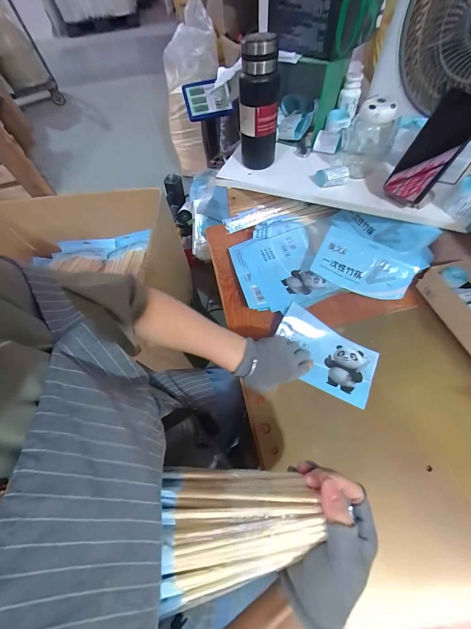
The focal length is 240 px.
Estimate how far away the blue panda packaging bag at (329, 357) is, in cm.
46.7
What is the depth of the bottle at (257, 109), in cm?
52.3
